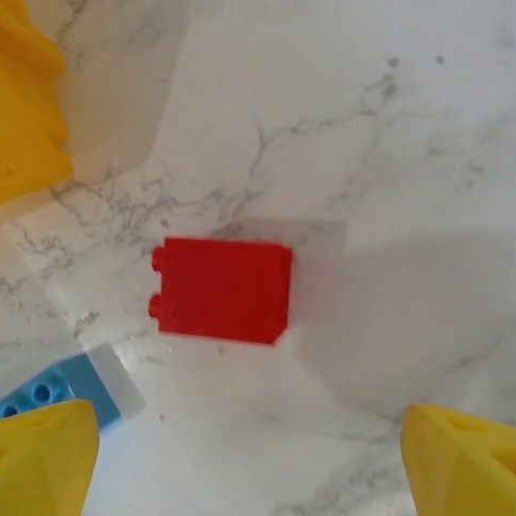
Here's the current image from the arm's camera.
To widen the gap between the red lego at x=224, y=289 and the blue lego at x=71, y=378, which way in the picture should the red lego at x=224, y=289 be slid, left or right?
right

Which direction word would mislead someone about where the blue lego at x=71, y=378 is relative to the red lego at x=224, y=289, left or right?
right

